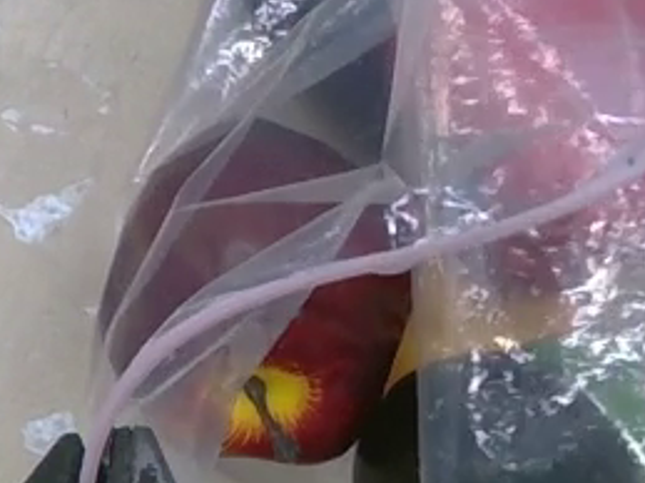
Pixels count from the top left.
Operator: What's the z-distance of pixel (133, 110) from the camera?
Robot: approximately 34.4 cm
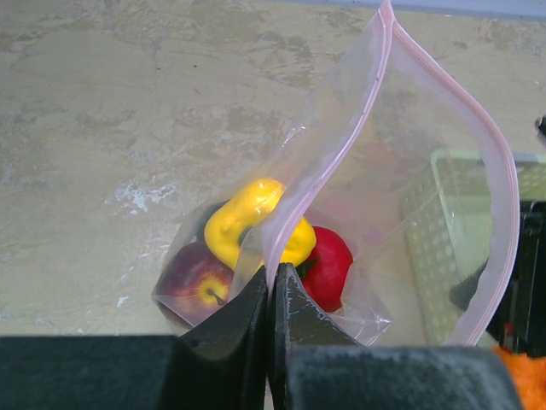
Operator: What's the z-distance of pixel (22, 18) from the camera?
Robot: approximately 52.3 cm
